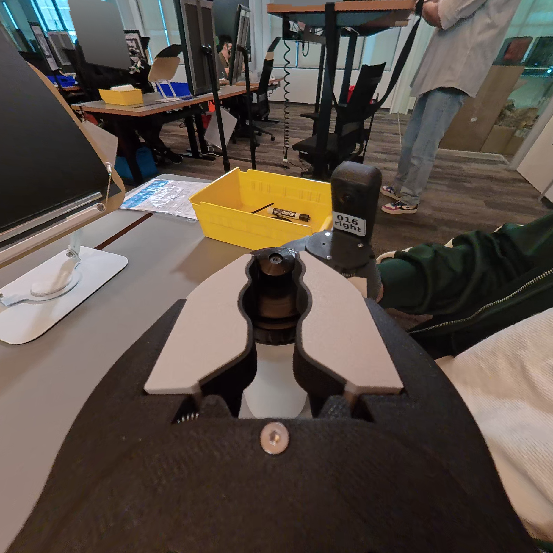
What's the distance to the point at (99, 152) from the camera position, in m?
0.414 meters
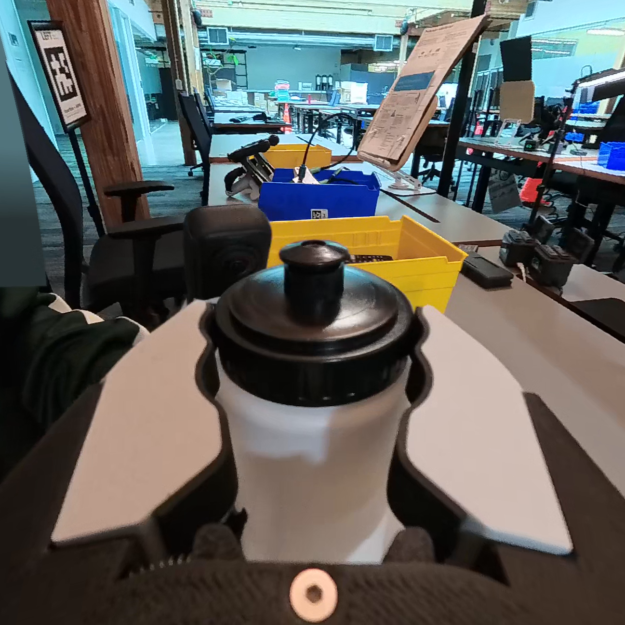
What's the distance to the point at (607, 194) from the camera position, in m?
1.890 meters
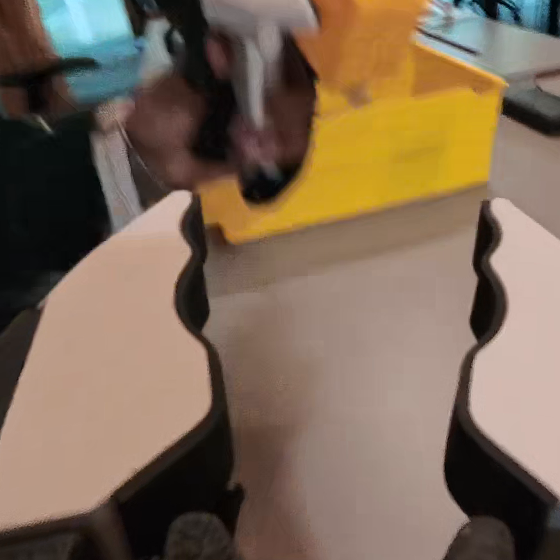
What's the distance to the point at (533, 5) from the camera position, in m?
4.128 meters
